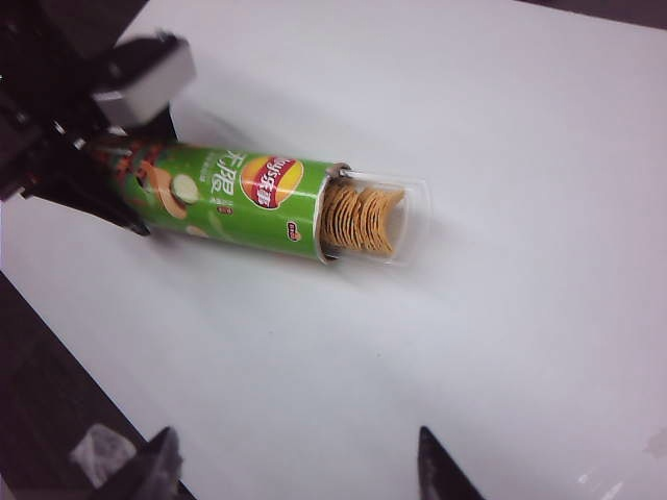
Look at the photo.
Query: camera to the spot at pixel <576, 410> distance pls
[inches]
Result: 10.7 in.
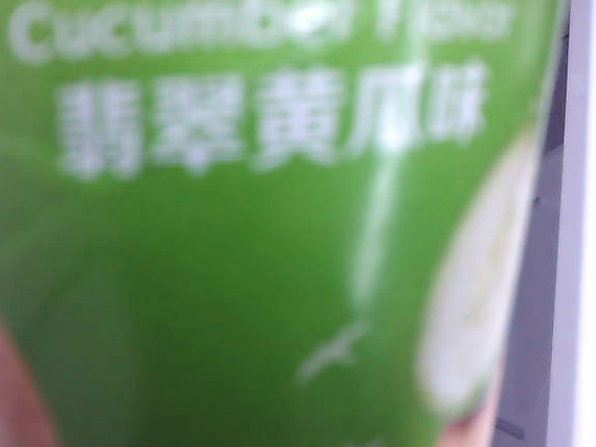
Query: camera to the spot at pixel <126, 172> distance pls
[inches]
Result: 2.1 in.
